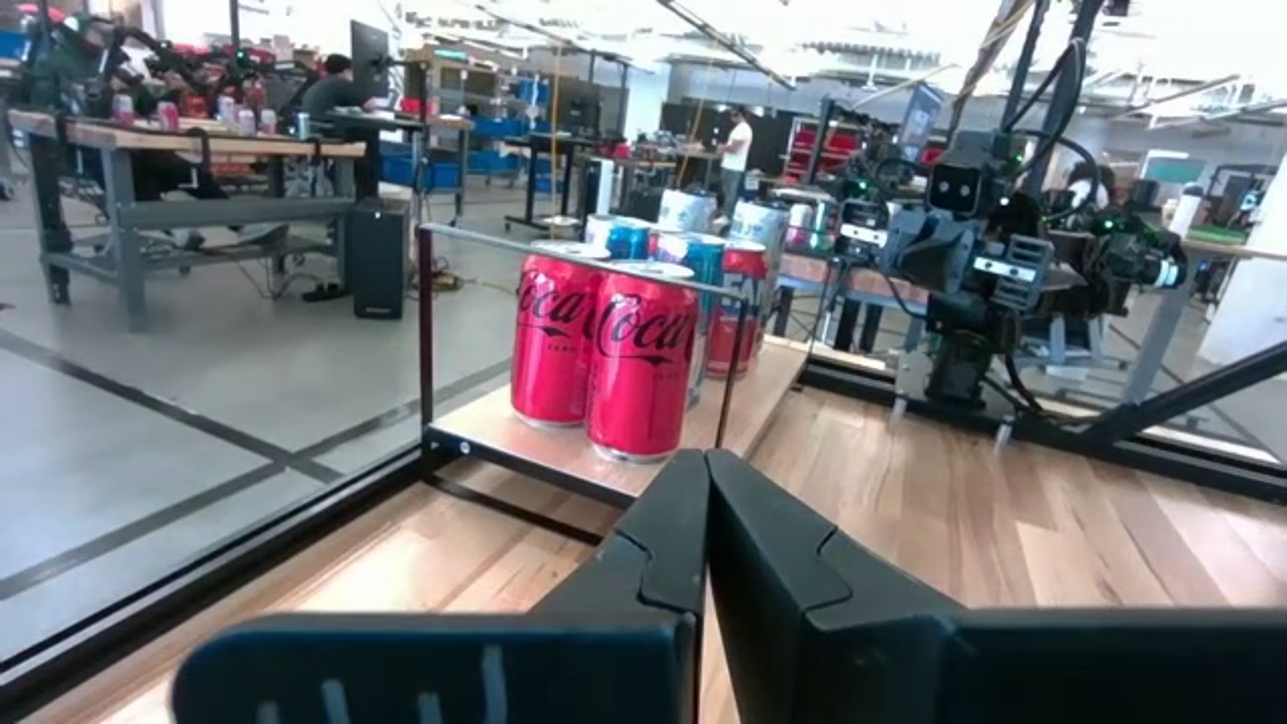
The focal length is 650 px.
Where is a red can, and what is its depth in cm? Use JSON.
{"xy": [560, 282], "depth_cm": 42.6}
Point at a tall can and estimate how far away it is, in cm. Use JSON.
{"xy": [745, 252], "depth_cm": 56.7}
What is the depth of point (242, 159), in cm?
319.1
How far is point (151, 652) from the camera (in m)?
0.289
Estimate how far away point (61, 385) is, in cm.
227.6
